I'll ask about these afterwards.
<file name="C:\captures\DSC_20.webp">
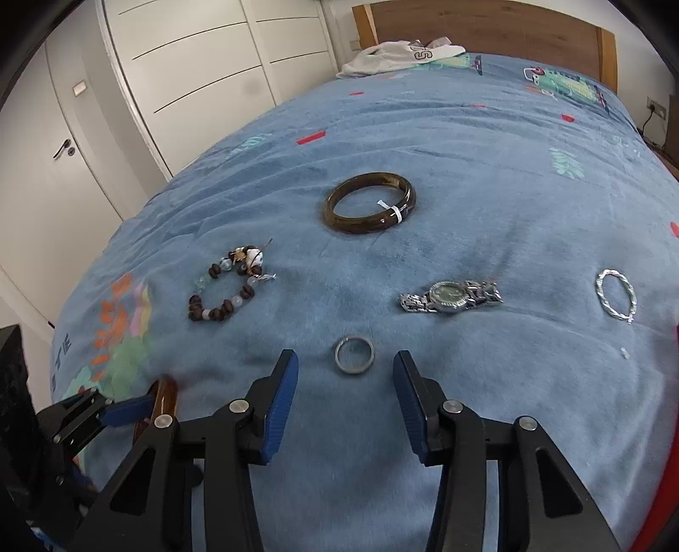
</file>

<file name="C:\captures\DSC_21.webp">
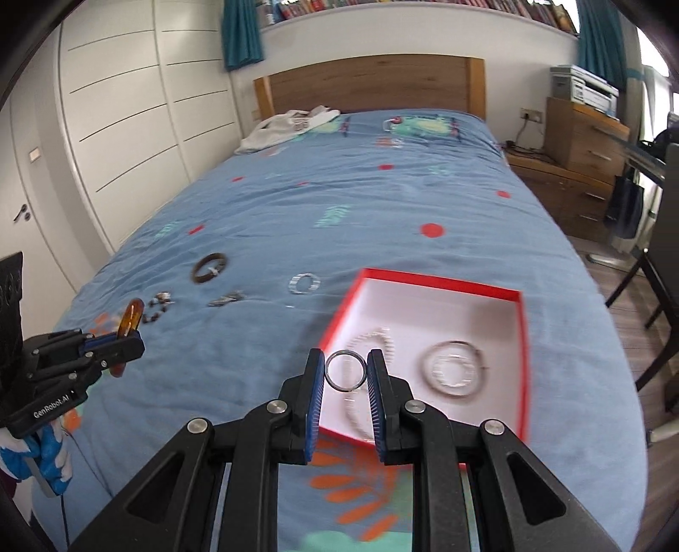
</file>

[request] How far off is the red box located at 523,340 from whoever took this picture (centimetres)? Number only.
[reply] 21.8
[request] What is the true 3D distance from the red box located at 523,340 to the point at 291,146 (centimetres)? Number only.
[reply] 124.3
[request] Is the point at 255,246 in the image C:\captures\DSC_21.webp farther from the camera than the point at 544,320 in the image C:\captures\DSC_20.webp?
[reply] Yes
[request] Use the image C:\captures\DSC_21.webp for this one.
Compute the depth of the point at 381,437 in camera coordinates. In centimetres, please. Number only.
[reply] 7.1
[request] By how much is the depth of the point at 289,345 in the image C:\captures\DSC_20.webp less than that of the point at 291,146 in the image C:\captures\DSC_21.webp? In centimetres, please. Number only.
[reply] 97.0
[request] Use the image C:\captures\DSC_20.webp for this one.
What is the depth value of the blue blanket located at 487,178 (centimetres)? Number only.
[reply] 19.3
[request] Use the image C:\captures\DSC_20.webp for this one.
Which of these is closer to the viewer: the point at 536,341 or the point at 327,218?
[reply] point at 536,341
